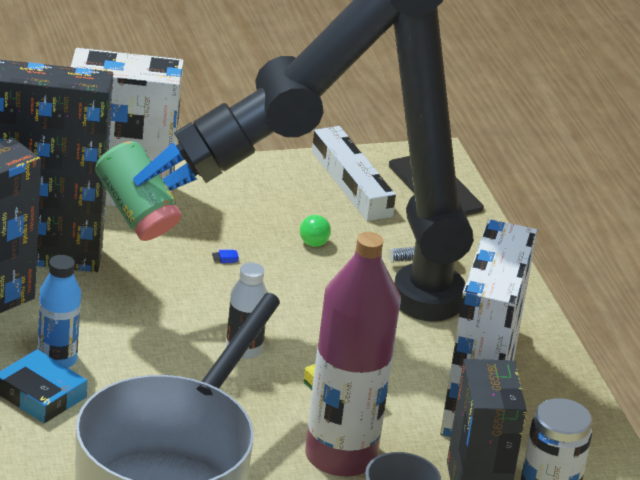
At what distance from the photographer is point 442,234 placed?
309.8 cm

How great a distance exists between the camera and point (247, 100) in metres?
3.00

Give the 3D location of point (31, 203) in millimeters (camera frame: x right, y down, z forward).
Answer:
(-358, -45, 3032)

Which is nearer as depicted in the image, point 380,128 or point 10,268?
point 10,268

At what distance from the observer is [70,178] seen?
10.187ft

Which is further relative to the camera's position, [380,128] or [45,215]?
[380,128]

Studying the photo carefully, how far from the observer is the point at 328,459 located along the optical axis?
9.464ft

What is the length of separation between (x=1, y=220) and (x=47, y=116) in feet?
0.48

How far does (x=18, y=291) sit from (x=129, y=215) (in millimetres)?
208

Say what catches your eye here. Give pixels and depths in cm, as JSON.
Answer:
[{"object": "box", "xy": [353, 173], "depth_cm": 337.4}]

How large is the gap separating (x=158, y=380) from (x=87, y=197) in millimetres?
376

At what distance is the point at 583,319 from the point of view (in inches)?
184.73

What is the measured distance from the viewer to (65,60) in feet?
17.38

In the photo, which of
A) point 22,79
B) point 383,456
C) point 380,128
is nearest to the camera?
point 383,456

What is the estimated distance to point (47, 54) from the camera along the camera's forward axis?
209.10 inches

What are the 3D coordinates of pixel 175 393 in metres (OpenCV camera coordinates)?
(-0.168, 0.178, 2.844)

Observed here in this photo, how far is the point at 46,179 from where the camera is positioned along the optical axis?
3.11 m

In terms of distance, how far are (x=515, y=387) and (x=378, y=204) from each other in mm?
589
